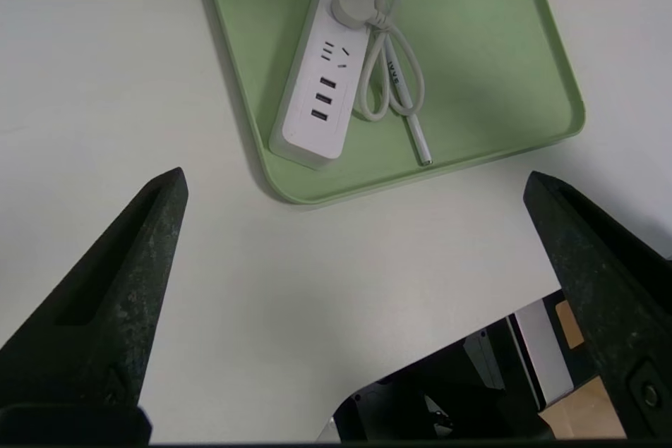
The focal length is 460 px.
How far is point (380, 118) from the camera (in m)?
0.39
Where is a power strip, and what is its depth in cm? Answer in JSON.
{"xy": [321, 86], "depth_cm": 33.9}
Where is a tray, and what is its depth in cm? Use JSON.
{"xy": [503, 106], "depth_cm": 45.7}
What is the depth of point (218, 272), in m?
0.31
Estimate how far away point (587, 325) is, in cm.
9.8
